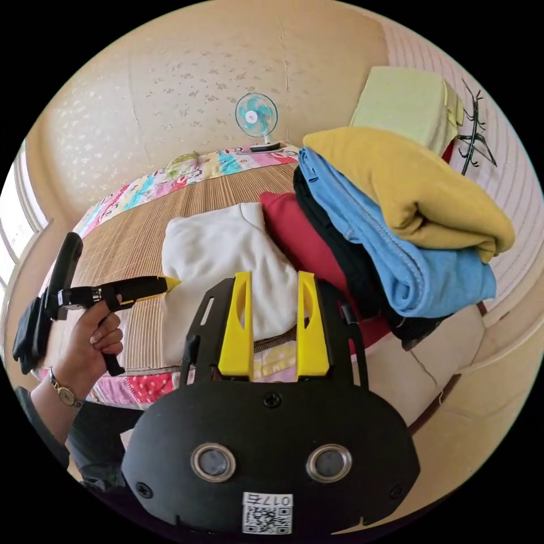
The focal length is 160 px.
Depth estimate for the point at <264, 152>, please. Reply in plain English.
About 971mm.
From the point at <218, 183>, how far is the point at <264, 176>? Reply in plain English.
Best guess: 231mm.
Based on this photo, what's the distance between the point at <264, 152> and the point at <136, 317>? Reply in plain English.
Approximately 1268mm.
Find the depth of the point at <287, 172>. Reply in plain English.
I'd say 729mm.
quick check: the point at <290, 334> or the point at <289, 143> closer to cam? Reply in plain English.
The point at <290, 334>, I think.
Taking depth into account, what's the distance between the point at <287, 172> and the point at <290, 334>? Reply in plain English.
Estimated: 799mm.
More than 1700mm between the camera and the point at <218, 183>? Reply YES or NO.
NO
the point at <264, 176> further than 900mm from cam
Reply YES or NO.
NO
